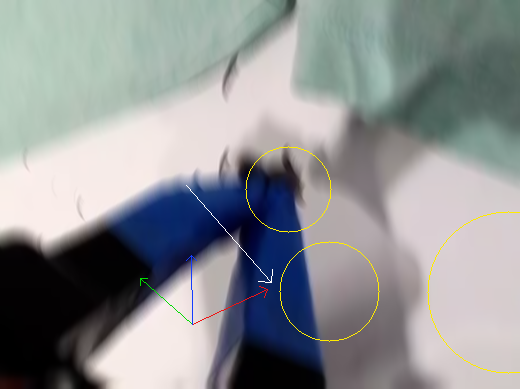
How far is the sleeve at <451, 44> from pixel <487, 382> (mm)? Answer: 92 millimetres.
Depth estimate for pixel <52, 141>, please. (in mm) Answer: 226 millimetres.
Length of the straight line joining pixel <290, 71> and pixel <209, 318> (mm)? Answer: 91 millimetres.
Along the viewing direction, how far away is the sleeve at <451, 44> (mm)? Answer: 149 millimetres.
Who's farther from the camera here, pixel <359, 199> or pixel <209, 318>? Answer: Pixel <209, 318>.
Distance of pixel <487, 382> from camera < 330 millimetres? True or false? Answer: True.
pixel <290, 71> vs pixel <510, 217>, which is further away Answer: Pixel <290, 71>.
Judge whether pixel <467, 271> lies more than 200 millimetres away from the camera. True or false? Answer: False.
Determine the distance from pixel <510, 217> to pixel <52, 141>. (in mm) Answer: 169 millimetres.
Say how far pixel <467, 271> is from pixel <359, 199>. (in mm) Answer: 35 millimetres.
